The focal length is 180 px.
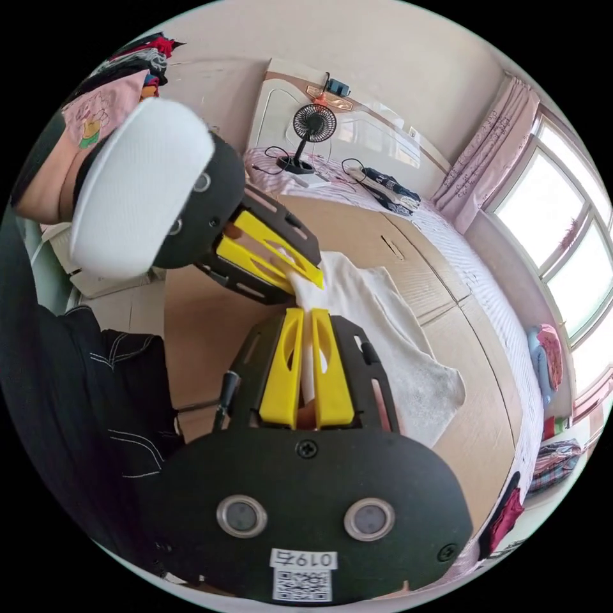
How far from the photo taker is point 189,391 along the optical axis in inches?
10.44

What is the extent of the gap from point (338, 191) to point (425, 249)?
0.698 meters

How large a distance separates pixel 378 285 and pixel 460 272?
128.3 centimetres

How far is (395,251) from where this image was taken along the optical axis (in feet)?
2.598

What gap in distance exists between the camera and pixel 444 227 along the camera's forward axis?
6.184ft

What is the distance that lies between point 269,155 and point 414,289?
4.458 feet

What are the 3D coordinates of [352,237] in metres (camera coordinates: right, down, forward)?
(0.196, -0.326, 0.711)

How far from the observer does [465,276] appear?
47.47 inches

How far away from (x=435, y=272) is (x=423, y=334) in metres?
0.617

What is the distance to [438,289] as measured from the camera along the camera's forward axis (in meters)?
0.752

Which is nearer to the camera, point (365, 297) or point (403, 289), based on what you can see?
point (365, 297)

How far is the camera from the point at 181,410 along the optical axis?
24.4 centimetres

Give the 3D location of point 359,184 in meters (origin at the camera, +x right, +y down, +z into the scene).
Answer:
(0.471, -1.146, 1.314)

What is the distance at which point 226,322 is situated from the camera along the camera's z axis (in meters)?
0.354

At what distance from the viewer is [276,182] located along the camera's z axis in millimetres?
859

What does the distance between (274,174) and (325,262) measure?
34.84 inches

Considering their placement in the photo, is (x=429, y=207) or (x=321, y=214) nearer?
(x=321, y=214)

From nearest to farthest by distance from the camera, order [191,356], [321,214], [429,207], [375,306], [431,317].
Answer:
[191,356] → [375,306] → [431,317] → [321,214] → [429,207]

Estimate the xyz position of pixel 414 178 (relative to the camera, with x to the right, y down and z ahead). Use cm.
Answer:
(160.9, -202.2, 193.5)

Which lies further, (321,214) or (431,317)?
(321,214)

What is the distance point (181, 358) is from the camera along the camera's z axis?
0.948 feet

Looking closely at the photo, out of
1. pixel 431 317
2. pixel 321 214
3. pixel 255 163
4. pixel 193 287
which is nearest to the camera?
pixel 193 287

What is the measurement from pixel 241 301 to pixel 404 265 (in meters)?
0.729
